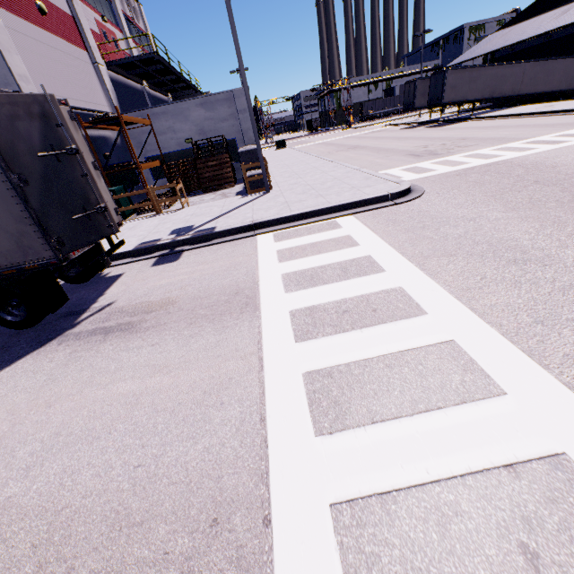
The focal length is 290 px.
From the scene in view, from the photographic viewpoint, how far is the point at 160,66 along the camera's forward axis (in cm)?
2009

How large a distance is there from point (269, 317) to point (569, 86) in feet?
137

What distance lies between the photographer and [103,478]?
2.76 m

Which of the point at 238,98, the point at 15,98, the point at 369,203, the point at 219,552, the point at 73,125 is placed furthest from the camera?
the point at 238,98

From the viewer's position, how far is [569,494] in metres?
2.01

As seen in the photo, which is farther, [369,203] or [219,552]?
[369,203]

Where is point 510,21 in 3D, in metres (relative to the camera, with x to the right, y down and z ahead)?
(27.46, -32.52, 35.22)

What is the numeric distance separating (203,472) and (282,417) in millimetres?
874

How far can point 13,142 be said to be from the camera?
4641mm

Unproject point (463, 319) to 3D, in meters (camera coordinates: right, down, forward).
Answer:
(2.29, 0.43, 3.73)

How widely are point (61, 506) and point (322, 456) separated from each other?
241 cm

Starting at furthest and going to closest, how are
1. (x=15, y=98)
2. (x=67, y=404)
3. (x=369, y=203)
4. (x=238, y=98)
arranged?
(x=238, y=98) → (x=369, y=203) → (x=15, y=98) → (x=67, y=404)

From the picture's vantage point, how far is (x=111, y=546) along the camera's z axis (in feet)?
7.39

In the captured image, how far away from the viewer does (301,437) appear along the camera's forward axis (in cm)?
275

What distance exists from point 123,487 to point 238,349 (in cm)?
190

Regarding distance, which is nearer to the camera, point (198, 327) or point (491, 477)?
point (491, 477)

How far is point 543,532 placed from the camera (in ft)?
6.12

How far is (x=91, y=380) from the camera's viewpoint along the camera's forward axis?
13.4 ft

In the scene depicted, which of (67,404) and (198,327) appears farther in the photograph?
(198,327)

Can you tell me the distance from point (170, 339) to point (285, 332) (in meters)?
1.89

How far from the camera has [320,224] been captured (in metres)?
8.27

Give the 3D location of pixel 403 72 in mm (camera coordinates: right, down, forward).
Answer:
(32021, -59220, 79125)

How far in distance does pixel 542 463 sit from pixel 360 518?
1.46 meters
